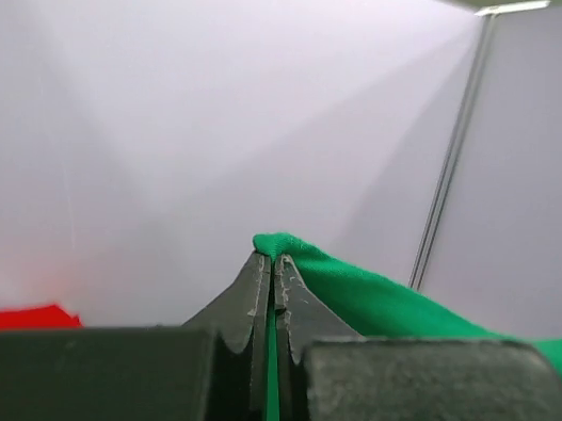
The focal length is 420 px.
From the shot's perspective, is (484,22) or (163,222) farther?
(484,22)

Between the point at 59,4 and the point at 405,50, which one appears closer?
the point at 59,4

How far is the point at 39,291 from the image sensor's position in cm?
89.4

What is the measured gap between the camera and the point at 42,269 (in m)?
0.878

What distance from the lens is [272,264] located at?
0.411 ft

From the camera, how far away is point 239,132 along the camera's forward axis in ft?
3.058

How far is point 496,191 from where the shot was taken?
41.38 inches

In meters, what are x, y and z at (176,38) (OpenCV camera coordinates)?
(-0.207, -0.339, 0.813)

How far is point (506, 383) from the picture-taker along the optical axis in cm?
3.2

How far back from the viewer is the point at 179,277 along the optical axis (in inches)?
39.72

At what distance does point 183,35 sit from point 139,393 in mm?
883

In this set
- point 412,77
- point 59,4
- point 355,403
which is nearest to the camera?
point 355,403

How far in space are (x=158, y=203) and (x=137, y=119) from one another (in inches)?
7.38

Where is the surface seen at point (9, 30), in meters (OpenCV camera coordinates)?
(-0.471, -0.312, 0.706)

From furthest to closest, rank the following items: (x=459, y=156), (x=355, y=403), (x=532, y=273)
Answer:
(x=459, y=156) > (x=532, y=273) > (x=355, y=403)

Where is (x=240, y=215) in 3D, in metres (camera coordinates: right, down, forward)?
(-0.098, 0.013, 1.010)

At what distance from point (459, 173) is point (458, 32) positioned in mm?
369

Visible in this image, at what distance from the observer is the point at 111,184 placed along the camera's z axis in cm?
86.8

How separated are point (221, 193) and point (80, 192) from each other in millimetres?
299

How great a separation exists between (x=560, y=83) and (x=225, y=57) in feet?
2.447

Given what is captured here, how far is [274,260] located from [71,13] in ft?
2.622

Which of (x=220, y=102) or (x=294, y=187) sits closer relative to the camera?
(x=220, y=102)

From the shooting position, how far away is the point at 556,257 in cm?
91.5
